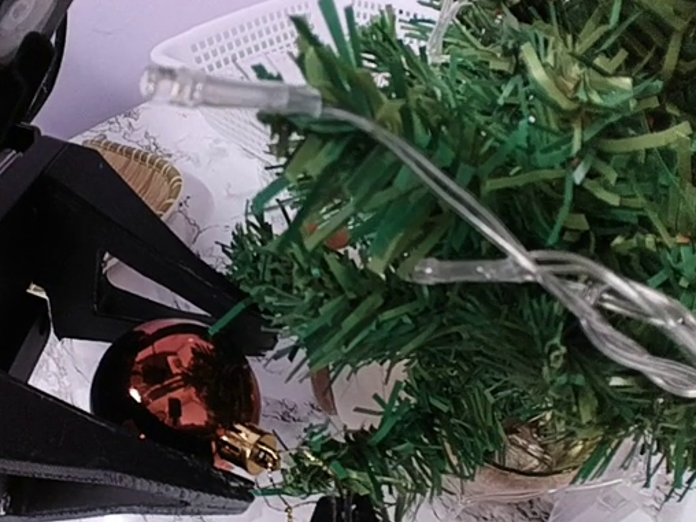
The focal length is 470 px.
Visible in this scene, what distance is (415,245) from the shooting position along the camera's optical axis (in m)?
0.080

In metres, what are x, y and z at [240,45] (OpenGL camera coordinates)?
(-0.120, 0.244, -0.488)

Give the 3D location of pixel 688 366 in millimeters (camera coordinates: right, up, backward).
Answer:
(61, -18, -68)

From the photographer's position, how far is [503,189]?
2.91 inches

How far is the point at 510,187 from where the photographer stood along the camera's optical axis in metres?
0.074

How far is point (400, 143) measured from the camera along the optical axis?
0.069m

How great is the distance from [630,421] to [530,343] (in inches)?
1.20

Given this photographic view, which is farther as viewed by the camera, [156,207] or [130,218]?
[156,207]

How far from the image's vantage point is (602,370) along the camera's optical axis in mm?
83

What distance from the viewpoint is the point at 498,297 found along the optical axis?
8.7 cm

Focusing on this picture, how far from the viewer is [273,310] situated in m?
0.119

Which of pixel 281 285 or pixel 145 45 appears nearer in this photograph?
pixel 281 285

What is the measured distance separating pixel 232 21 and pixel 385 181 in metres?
0.482

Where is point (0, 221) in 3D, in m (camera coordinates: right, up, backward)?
(-0.079, 0.010, -0.087)

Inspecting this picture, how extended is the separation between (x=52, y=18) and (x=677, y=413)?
0.144 m

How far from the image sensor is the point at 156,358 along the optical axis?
0.108 meters

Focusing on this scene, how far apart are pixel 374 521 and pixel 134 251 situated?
8.9 centimetres

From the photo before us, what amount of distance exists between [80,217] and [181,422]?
0.195 ft

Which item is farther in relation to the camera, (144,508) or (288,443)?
(288,443)

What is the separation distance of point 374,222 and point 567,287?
0.034 meters

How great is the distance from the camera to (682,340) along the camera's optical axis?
2.58 inches

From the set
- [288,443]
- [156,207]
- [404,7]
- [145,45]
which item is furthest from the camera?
[145,45]

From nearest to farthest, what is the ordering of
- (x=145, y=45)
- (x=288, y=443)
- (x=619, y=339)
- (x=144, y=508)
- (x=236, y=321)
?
1. (x=619, y=339)
2. (x=144, y=508)
3. (x=236, y=321)
4. (x=288, y=443)
5. (x=145, y=45)
